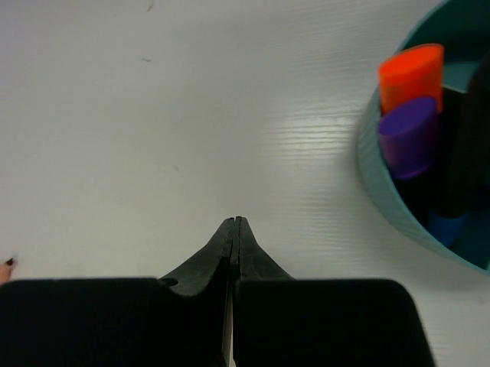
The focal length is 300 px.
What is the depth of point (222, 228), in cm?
12.7
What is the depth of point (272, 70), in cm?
25.3
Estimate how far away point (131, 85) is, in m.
0.28
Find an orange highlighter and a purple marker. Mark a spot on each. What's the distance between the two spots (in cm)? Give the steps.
Orange highlighter: pixel (410, 76), depth ≈ 12.5 cm
Purple marker: pixel (409, 129), depth ≈ 12.0 cm
Gap across the image ≈ 2.4 cm
Depth gap = 12.5 - 12.0 = 0.5 cm
Straight-line distance = sqrt(gap across the image^2 + depth gap^2) = sqrt(2.4^2 + 0.5^2) = 2.5 cm
